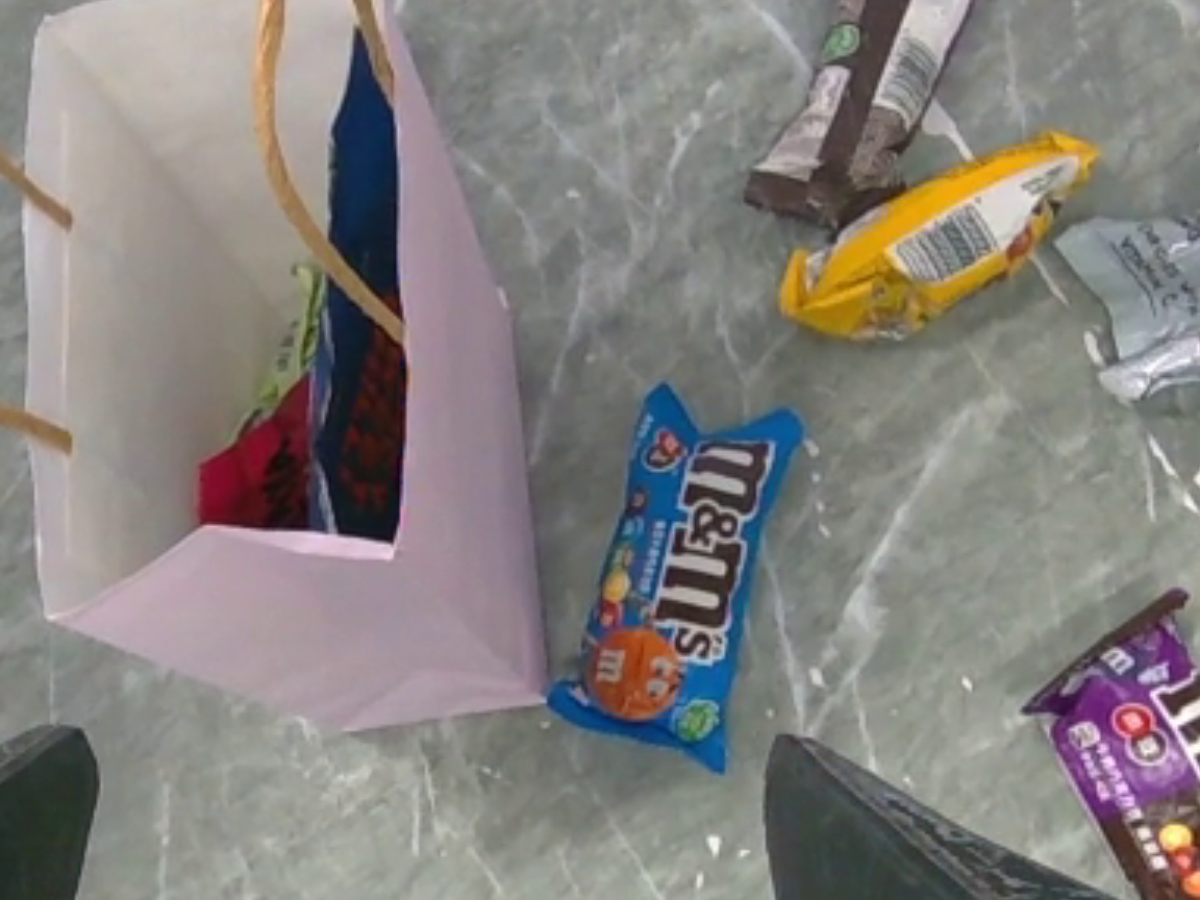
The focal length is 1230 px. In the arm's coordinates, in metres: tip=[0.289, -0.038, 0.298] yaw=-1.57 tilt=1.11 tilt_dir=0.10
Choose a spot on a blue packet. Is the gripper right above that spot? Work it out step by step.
Blue packet: at (657, 654)
Spot straight below the gripper: (660, 858)
Gap right in the image ~ 0.003 m
Gap up in the image ~ 0.066 m
Image right, in the arm's axes = (cos(yaw), sin(yaw)) = (cos(-1.57), sin(-1.57)) = (0.001, -1.000)
Image up, in the arm's axes = (-sin(yaw), cos(yaw)) = (1.000, 0.001)
Move = gap right * image right + gap up * image up = 0.003 * (0.001, -1.000) + 0.066 * (1.000, 0.001) = (0.066, -0.003) m
New position = tip + move = (0.289, -0.038) + (0.066, -0.003) = (0.355, -0.041) m
Length of the move = sqrt(0.066**2 + (-0.003)**2) = 0.066 m
Lined up (within 0.02 m)? 0.066 >= 0.02, so no
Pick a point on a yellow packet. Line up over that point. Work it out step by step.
Yellow packet: at (907, 260)
Spot straight below the gripper: (660, 858)
Gap right in the image ~ 0.091 m
Gap up in the image ~ 0.194 m
Image right, in the arm's axes = (cos(yaw), sin(yaw)) = (cos(-1.57), sin(-1.57)) = (0.001, -1.000)
Image up, in the arm's axes = (-sin(yaw), cos(yaw)) = (1.000, 0.001)
Move = gap right * image right + gap up * image up = 0.091 * (0.001, -1.000) + 0.194 * (1.000, 0.001) = (0.194, -0.091) m
New position = tip + move = (0.289, -0.038) + (0.194, -0.091) = (0.483, -0.129) m
Length of the move = sqrt(0.194**2 + (-0.091)**2) = 0.214 m
Lined up before the move (within 0.02 m)? 0.214 >= 0.02, so no
